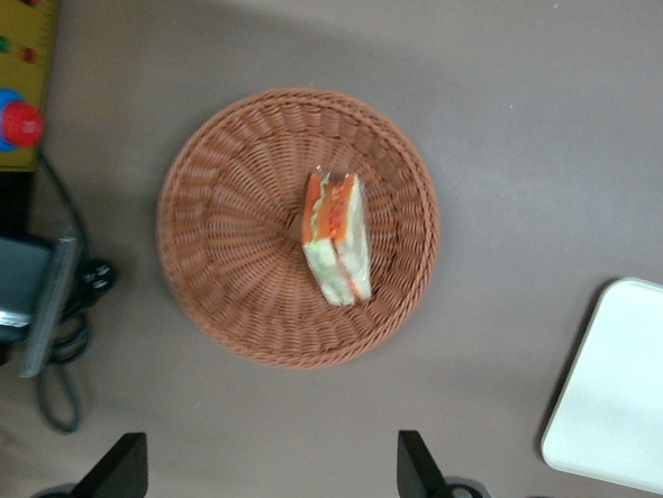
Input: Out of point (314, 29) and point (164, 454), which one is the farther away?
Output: Point (164, 454).
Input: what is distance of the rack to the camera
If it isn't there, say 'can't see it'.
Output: can't see it
